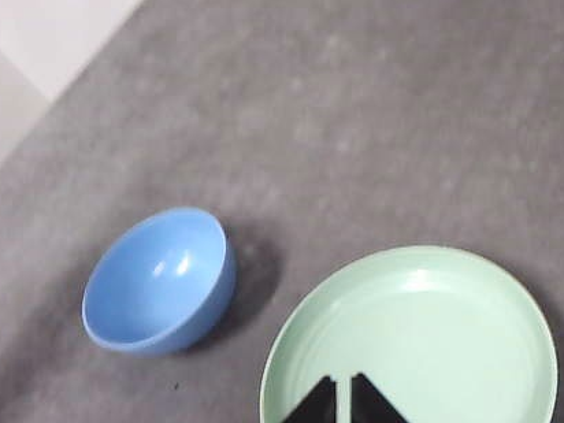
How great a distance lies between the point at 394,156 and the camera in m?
0.55

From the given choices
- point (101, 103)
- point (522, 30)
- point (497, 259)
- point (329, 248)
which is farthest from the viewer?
point (101, 103)

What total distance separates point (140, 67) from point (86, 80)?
9.5 centimetres

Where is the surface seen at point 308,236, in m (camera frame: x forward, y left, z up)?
(0.538, -0.023, -0.022)

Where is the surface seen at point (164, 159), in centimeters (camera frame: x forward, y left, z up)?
(70.7, 12.9, 5.7)

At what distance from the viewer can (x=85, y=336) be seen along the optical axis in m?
0.58

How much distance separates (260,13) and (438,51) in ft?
0.96

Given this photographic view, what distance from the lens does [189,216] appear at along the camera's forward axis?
1.794 feet

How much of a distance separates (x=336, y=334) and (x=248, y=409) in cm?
8.5

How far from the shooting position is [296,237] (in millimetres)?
545

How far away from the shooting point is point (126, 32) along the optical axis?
96.5cm

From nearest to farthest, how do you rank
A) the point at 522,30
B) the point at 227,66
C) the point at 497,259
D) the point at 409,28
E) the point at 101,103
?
the point at 497,259
the point at 522,30
the point at 409,28
the point at 227,66
the point at 101,103

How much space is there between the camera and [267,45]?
2.516 ft

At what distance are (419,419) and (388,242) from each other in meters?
0.15

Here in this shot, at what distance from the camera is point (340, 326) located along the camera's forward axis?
45.3cm

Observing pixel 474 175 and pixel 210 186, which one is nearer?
pixel 474 175

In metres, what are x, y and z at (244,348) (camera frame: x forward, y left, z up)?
(0.492, 0.030, -0.109)

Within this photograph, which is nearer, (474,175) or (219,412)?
(219,412)

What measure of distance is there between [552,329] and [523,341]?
0.084 ft

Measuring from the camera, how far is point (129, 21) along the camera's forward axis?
98.6 centimetres

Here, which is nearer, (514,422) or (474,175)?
(514,422)

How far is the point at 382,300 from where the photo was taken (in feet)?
1.48

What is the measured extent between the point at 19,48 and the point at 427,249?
3.824 feet
